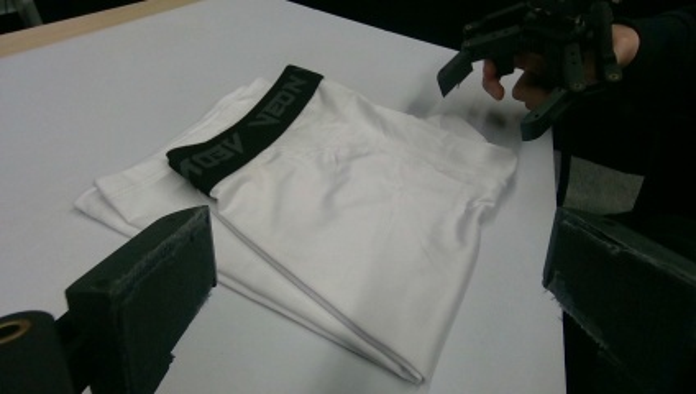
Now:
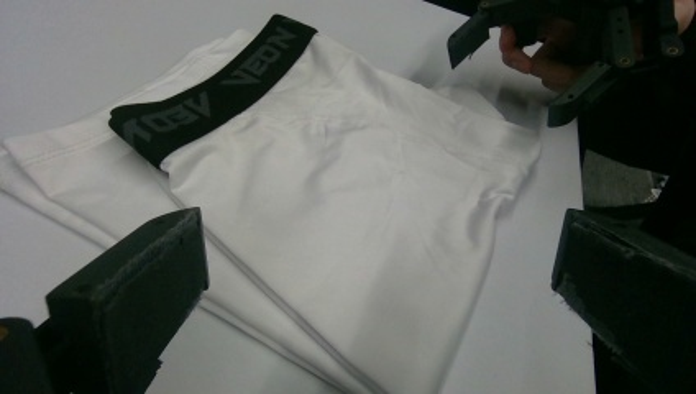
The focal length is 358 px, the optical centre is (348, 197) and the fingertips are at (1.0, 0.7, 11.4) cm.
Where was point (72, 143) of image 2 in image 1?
[140, 180]
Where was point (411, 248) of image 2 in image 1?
[410, 249]
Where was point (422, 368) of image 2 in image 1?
[424, 337]
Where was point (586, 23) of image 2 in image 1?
[550, 56]
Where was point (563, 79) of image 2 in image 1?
[537, 101]
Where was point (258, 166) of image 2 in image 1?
[284, 190]
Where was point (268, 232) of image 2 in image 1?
[296, 241]
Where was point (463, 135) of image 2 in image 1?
[450, 156]
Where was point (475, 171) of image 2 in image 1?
[461, 185]
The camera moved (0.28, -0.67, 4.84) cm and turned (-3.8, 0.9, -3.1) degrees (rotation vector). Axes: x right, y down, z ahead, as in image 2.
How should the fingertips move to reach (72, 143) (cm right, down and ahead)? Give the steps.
Match in image 1: (140, 180)
Lens distortion: small
With the camera's turn undone = (140, 180) rotated by (3.8, -0.9, 3.1) degrees = (133, 144)
Parallax in x = 133 − 72 = 61 px
Pixels from centre = 133 − 348 = -215 px
Depth = (focal length × move right − pixels from centre × move ahead) / parallax = (358 × 0.28 − (-215) × 4.84) / 61 = (100.24 − (-1040.6)) / 61 = 1140.84 / 61 = 18.7 cm
Right of the camera ≈ -14.6 cm
Down from the camera ≈ -2.8 cm
From the fingertips = (right, down, depth) − fingertips = (-14.6, -2.8, 18.7) − (1.0, 0.7, 11.4) = (-15.6, -3.5, 7.3) cm
If I closed now, would that point be between the fingertips? no
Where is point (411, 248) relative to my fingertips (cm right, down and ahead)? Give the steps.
Match in image 1: (410, 249)
Lens distortion: small
With the camera's turn undone = (410, 249) rotated by (3.8, -0.9, 3.1) degrees = (402, 228)
Parallax in y = 228 − 248 = -20 px
Pixels from centre = 228 − 197 = 31 px
Depth = (focal length × move down − pixels from centre × move ahead) / parallax = (358 × (-0.67) − 31 × 4.84) / (-20) = (-239.86 − 150.04) / (-20) = -389.9 / (-20) = 19.5 cm
Right of the camera = (x − centre x) × depth / focal length = (411 − 348) × 19.5 / 358 = 3.4 cm
Down from the camera = (y − centre y) × depth / focal length = (248 − 197) × 19.5 / 358 = 2.8 cm
From the fingertips = (right, down, depth) − fingertips = (3.4, 2.8, 19.5) − (1.0, 0.7, 11.4) = (2.4, 2.1, 8.1) cm
If I closed now, would that point be between the fingertips? no
